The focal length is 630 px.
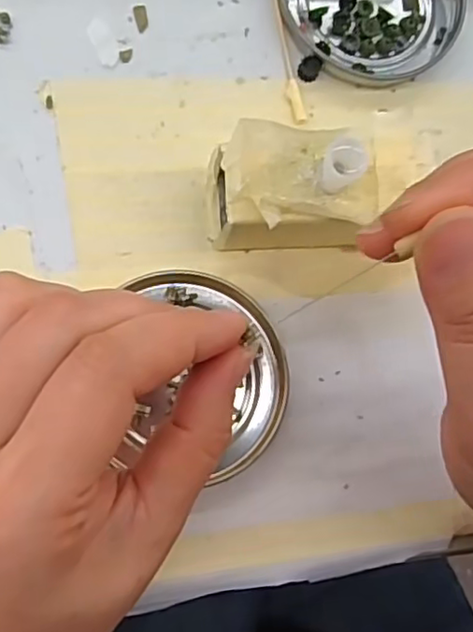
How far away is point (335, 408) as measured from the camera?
249mm

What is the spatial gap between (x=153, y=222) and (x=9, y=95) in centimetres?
7.3

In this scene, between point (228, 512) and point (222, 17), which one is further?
point (222, 17)

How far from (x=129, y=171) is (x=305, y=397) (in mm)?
113

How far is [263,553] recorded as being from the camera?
0.800ft

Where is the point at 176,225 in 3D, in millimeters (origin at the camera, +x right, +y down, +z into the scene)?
(-24, -34, 254)

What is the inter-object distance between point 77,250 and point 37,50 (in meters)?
0.081

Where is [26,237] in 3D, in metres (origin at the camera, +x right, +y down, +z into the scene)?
(-0.080, -0.028, 0.244)

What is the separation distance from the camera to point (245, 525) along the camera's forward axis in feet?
0.796

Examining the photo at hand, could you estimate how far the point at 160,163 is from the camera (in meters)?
0.258

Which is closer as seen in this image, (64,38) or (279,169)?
(279,169)

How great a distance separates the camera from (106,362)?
137mm

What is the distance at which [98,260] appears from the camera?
0.246 metres

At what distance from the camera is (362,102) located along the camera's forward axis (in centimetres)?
27.5

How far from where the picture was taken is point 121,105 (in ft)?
0.854

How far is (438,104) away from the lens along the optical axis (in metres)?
0.280

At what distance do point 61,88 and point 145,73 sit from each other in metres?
0.034

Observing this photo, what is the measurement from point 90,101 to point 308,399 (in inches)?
5.72

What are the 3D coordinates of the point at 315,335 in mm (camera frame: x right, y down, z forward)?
(31, 9, 251)
